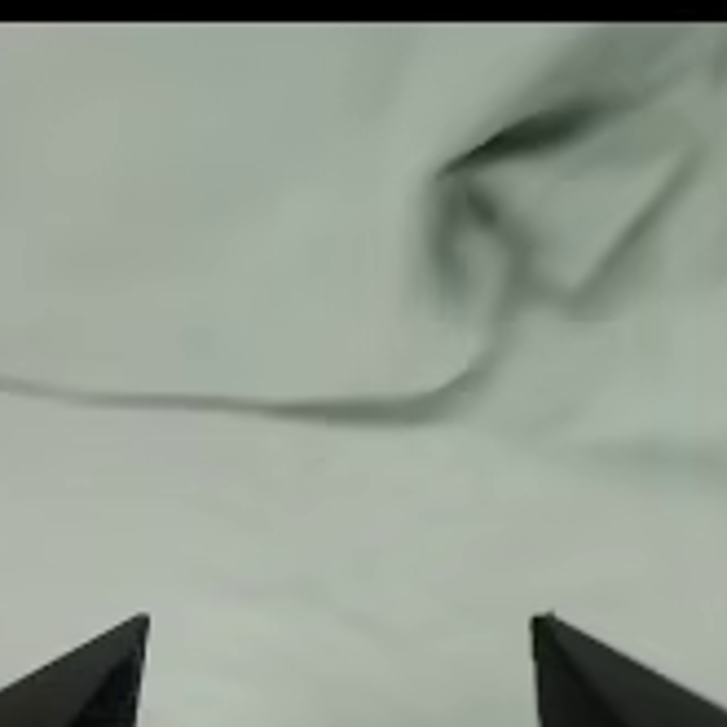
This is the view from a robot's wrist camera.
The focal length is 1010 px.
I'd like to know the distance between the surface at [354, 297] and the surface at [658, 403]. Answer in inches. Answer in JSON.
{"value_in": 3.3}
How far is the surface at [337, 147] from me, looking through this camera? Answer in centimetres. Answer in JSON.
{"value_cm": 26.1}
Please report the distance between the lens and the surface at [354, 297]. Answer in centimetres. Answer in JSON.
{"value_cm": 27.5}
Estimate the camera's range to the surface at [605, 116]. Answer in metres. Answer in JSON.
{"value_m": 0.225}
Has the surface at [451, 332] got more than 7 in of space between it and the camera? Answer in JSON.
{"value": true}
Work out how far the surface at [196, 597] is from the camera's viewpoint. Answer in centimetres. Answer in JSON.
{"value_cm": 34.9}
